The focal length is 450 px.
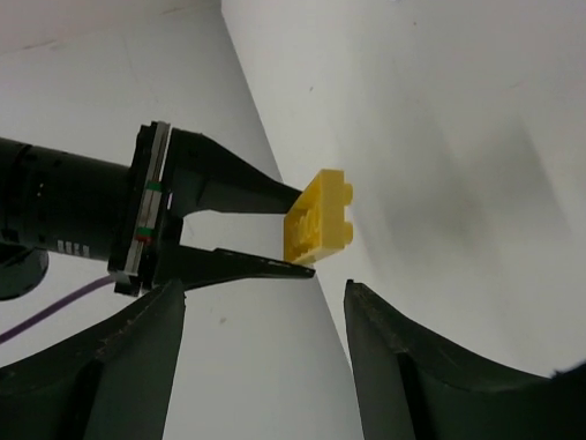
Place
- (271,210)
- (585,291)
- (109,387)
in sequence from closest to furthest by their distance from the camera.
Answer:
(109,387)
(585,291)
(271,210)

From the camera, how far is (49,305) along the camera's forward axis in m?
0.611

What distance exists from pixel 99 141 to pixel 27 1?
210mm

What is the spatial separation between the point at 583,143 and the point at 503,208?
0.055 meters

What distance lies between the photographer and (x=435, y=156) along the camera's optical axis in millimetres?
255

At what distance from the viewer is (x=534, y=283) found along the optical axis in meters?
0.208

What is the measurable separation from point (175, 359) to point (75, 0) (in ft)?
2.293

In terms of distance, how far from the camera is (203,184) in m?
0.241

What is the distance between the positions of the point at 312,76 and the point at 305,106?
48 mm

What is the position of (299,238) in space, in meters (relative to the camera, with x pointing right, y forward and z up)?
(0.003, 0.223, -0.009)

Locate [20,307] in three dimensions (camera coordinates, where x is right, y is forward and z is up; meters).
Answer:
(-0.375, 0.605, -0.120)

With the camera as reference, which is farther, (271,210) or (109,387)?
(271,210)

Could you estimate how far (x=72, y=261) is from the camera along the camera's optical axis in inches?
24.87

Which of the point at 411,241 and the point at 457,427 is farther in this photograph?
the point at 411,241

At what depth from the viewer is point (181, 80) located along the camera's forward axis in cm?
73.7

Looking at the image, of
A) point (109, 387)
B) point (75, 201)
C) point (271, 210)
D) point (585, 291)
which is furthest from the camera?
point (271, 210)

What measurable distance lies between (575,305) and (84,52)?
762 millimetres

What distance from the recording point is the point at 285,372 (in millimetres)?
633

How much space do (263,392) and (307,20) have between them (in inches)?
18.69

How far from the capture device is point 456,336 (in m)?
0.291

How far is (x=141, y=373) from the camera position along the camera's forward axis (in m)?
0.105

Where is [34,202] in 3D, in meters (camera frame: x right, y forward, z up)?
(-0.131, 0.226, 0.009)
